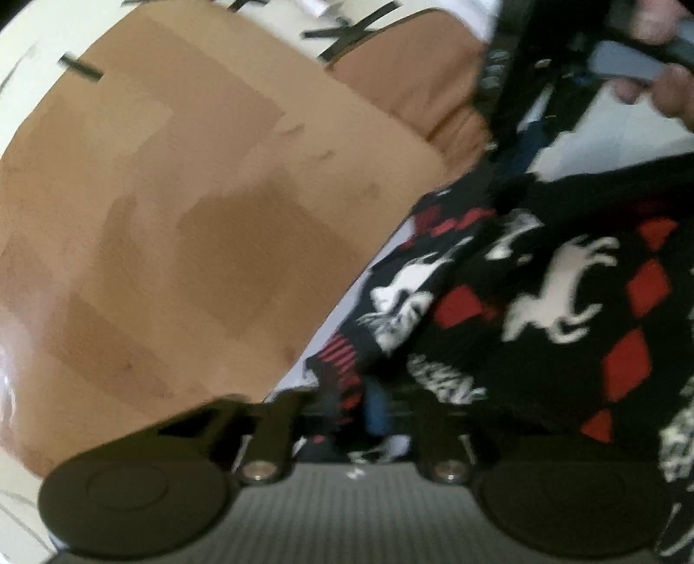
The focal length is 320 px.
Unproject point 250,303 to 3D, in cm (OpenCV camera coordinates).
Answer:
(-13.1, 0.6, 39.7)

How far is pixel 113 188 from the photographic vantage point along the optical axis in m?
0.309

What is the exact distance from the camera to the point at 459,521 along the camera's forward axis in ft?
0.145

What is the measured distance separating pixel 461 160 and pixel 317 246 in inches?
8.82

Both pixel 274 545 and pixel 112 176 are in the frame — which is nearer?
pixel 274 545

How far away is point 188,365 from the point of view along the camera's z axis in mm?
378

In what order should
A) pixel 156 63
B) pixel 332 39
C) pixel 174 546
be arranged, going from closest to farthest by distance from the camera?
pixel 174 546
pixel 156 63
pixel 332 39

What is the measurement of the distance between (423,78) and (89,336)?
1.990 feet

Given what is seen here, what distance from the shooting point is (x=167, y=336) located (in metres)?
0.364

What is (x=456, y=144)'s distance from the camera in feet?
1.383

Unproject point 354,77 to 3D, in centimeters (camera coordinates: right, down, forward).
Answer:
(0.0, -32.0, 39.3)

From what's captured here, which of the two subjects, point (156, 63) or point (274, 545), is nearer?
point (274, 545)

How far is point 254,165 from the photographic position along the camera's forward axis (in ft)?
1.233

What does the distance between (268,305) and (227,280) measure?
0.062 m

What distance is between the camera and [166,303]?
35.9 centimetres

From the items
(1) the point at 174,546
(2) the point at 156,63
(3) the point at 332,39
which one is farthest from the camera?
(3) the point at 332,39

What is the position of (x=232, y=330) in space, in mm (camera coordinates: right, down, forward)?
(-155, 40, 393)

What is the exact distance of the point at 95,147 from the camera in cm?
29.1

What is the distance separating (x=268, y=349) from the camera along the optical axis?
41.1cm

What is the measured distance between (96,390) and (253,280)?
10.80 inches

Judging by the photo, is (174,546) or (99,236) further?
(99,236)

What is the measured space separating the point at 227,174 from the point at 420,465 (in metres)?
0.399

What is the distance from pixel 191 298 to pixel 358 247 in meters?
0.226
